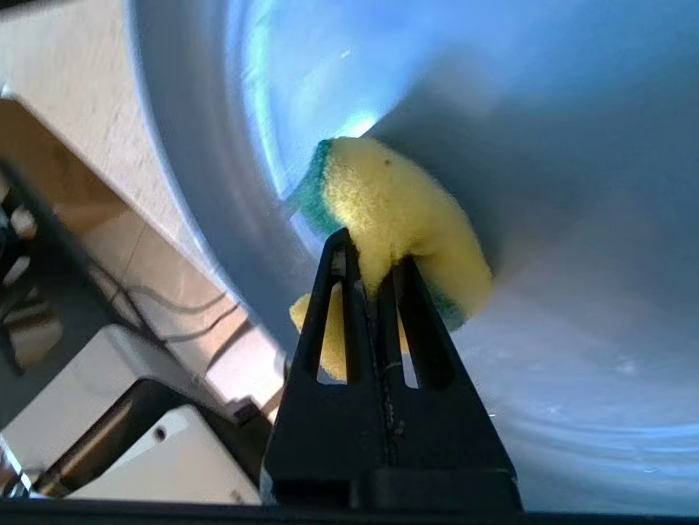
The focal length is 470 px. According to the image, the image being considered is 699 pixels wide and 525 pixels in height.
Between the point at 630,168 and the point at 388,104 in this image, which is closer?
the point at 630,168

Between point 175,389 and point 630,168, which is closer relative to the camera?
point 630,168

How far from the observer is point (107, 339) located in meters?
0.358

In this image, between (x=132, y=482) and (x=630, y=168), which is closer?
(x=630, y=168)

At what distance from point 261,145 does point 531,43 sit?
0.292 ft

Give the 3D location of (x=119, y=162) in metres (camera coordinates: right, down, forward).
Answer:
(-0.162, -0.070, 0.318)

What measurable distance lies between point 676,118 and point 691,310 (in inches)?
2.10

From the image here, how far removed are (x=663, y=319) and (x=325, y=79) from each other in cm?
12.4

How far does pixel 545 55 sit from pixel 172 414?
33.6cm

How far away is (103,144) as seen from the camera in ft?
1.054

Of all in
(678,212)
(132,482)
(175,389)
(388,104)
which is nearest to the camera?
(678,212)

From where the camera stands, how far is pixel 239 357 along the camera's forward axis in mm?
1097

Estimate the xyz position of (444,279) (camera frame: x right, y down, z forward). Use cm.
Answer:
(2.6, 0.5, 13.5)

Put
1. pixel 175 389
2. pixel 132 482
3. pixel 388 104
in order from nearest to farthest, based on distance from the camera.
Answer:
pixel 388 104 < pixel 132 482 < pixel 175 389

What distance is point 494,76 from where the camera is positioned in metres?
0.135

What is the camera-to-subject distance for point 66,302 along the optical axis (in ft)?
1.235

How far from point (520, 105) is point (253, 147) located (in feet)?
0.283

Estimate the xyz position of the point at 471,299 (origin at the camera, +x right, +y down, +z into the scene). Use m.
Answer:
(0.035, 0.011, 0.141)

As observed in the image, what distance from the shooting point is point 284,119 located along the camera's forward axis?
160mm

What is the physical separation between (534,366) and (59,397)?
363 millimetres

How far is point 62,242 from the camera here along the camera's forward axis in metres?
0.387

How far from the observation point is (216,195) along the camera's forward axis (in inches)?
6.09

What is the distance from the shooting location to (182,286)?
1.489 meters
